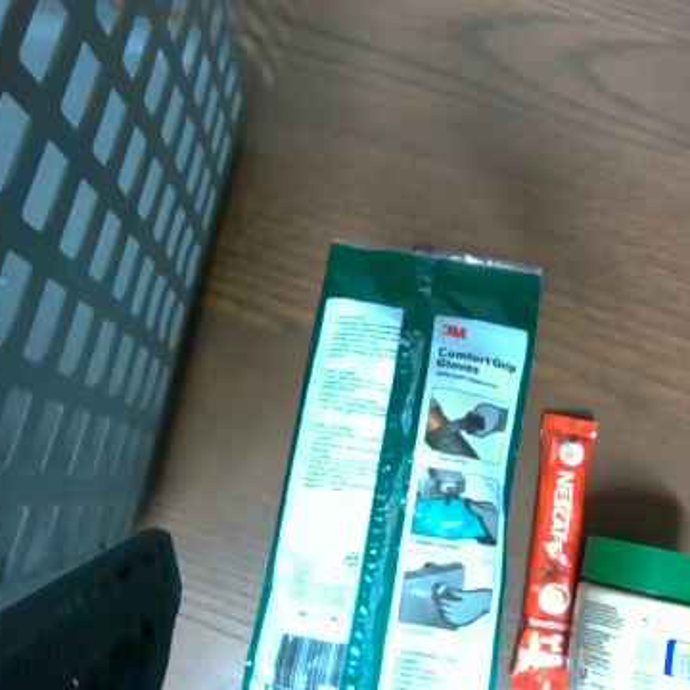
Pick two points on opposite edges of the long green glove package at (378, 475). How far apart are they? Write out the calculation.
True size ≈ 12.9 cm
Endpoints: (290, 465), (509, 490)
Size in pixels = √((509 - 290)² + (490 - 465)²) = 220 px
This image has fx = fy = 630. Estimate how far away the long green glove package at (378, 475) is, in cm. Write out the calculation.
Distance from the camera = focal length × true size / size in pixels = 630 × 12.9 / 220 = 36.9 cm
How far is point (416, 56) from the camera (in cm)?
45.1
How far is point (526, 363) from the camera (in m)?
0.391
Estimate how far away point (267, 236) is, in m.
0.408
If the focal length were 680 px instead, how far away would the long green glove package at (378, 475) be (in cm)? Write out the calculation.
Distance from the camera = focal length × true size / size in pixels = 680 × 12.9 / 220 = 39.9 cm
